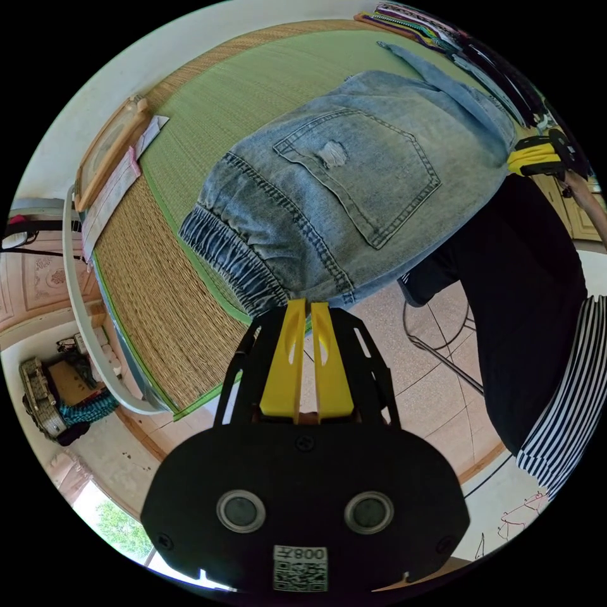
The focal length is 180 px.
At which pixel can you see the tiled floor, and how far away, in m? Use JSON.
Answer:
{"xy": [418, 386], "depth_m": 0.855}

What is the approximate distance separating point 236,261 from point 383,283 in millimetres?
163

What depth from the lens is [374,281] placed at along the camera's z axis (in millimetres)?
184

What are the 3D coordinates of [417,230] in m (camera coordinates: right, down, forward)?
(0.128, -0.093, 0.173)

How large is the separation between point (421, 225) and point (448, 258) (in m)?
0.20

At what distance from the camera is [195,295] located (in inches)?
9.46

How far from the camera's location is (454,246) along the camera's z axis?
0.847 feet

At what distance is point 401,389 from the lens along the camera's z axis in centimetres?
86.1

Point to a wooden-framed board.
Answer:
[104, 152]

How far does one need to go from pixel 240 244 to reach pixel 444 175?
282 millimetres

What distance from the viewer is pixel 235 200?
6.64 inches

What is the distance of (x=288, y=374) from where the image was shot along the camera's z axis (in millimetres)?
76

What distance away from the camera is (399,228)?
6.87 inches

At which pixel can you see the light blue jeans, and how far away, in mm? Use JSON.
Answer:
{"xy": [354, 183], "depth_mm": 169}

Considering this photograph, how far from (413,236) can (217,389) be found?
362 millimetres

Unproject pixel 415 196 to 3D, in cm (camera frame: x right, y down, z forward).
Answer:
(13.0, -13.8, 16.8)

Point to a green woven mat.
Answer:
(253, 101)

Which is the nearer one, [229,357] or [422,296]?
[229,357]

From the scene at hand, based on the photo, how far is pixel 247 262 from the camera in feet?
0.59

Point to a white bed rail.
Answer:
(82, 316)

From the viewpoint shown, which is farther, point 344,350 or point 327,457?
point 344,350

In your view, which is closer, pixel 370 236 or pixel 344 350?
pixel 344 350
